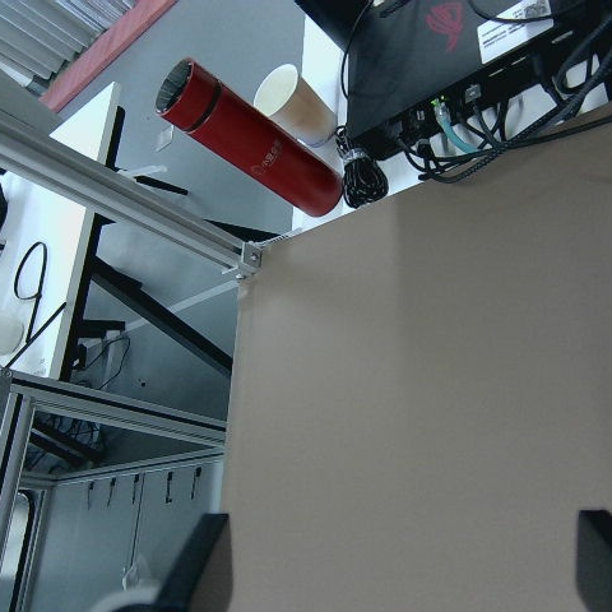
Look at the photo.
(1) Longest side of the red bottle — how long?
Solution: 9.0 inches
(2) Depth of the red bottle from the viewer?
Solution: 22.8 inches
(3) Report the depth value at the paper cup at <287, 101>.
Solution: 27.3 inches
(4) Looking at the picture, what's the actual width of the red bottle?
Solution: 2.4 inches
(5) What's the distance between the red bottle at <194, 101> and the paper cup at <287, 101>?
Solution: 5.7 inches
